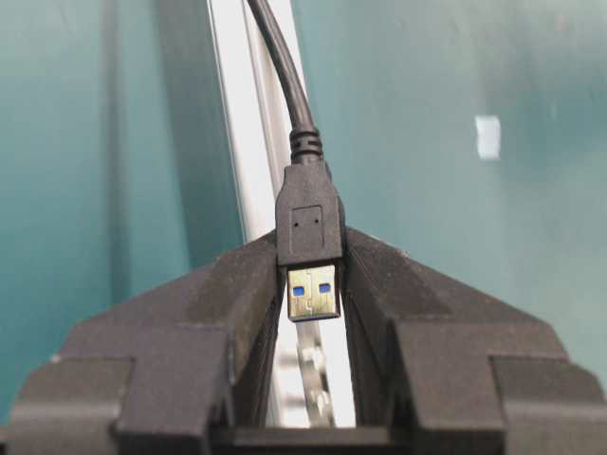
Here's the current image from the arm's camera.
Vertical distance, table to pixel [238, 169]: 1 inch
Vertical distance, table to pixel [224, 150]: 0 inches
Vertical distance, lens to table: 9 inches
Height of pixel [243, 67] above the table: 1 inch
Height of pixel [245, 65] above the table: 1 inch
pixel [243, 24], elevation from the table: 1 inch
